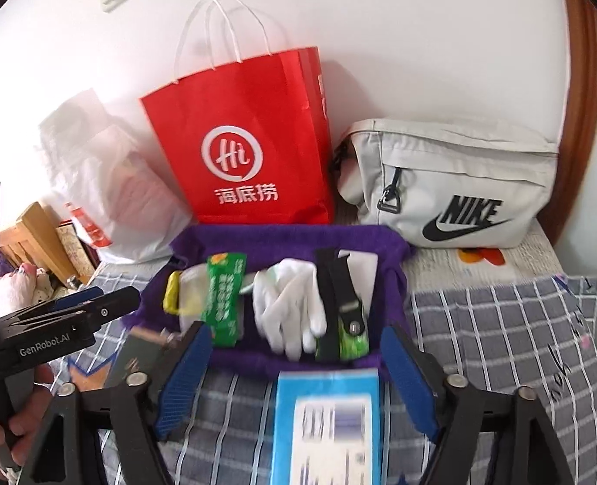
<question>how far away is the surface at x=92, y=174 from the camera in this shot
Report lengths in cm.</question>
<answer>29.3</answer>
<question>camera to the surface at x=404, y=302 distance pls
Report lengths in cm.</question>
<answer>31.0</answer>
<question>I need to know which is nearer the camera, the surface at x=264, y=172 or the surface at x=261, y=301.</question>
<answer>surface at x=261, y=301</answer>
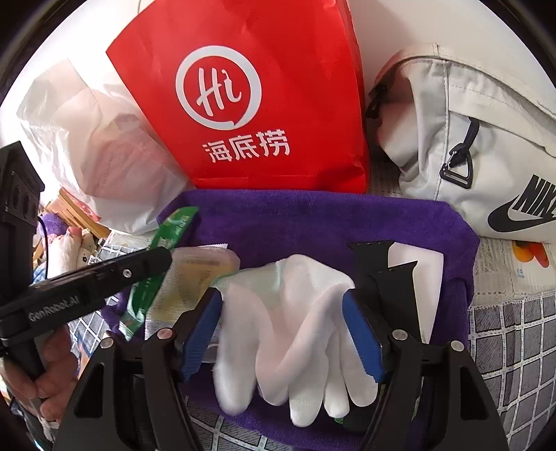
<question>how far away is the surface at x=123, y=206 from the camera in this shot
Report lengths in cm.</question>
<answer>23.8</answer>
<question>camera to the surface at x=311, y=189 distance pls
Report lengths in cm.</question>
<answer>21.3</answer>
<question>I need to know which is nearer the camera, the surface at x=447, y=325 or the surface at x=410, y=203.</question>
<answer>surface at x=447, y=325</answer>
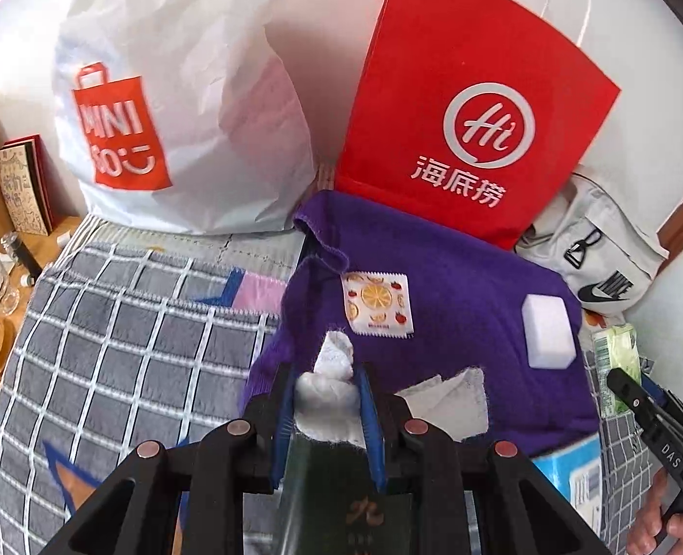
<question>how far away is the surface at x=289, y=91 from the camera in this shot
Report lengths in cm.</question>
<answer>19.6</answer>
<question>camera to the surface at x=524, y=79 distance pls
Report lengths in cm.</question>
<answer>16.6</answer>
